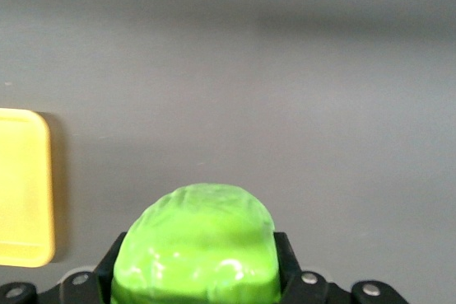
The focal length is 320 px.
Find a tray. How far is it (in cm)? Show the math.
Location: (2, 186)
Edge pixels: (3, 109), (3, 264)
Apparent span = 264 - 109 = 155 px
True span: about 26.1 cm
Depth = focal length * true span / apparent span = 320 * 26.1 / 155 = 53.9 cm
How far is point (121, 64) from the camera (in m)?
0.487
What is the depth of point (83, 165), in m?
0.518
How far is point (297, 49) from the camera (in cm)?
47.1
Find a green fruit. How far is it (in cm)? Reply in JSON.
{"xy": [195, 256], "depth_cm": 10.3}
